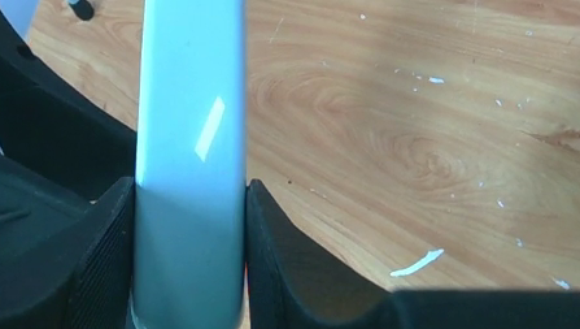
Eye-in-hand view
Operator: What's the additional depth of the spot at (457, 143) compared with the spot at (208, 8)?
Robot: 18.5 cm
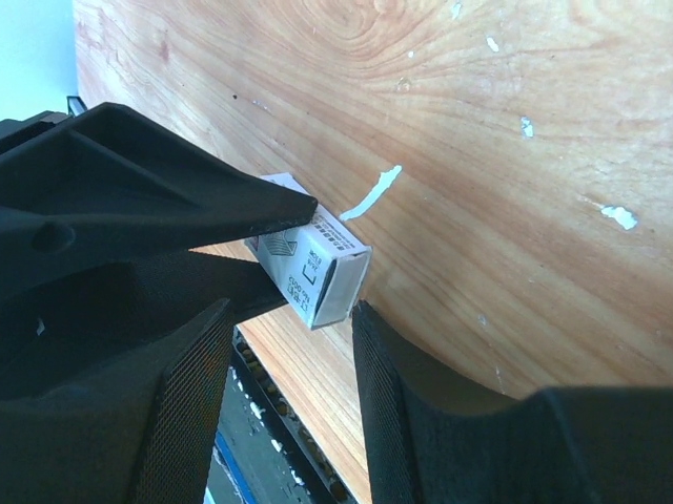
Operator: What's the additional depth of the spot at (494, 160) compared with the spot at (614, 88)?
Robot: 2.1 cm
